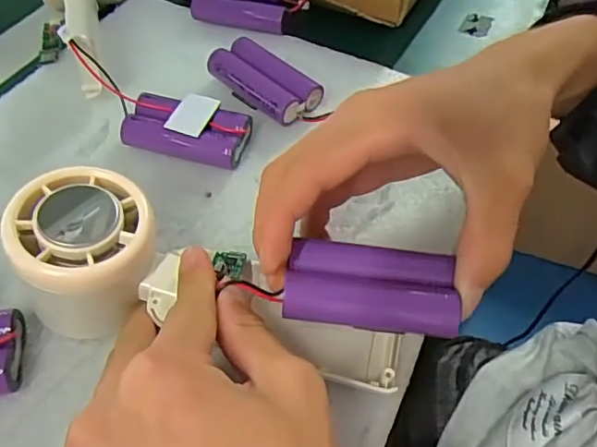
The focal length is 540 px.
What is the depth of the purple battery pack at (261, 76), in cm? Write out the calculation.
Edges: (214, 50), (322, 119)
Real size ≈ 7.8 cm
Size in pixels = sqrt((322 - 214)^2 + (119 - 50)^2) = 128 px
Distance from the camera = focal length * real size / size in pixels = 540 * 7.8 / 128 = 32.9 cm
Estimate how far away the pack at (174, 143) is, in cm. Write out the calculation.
Edges: (124, 118), (247, 144)
Real size ≈ 7.0 cm
Size in pixels = sqrt((247 - 124)^2 + (144 - 118)^2) = 126 px
Distance from the camera = focal length * real size / size in pixels = 540 * 7.0 / 126 = 30.0 cm
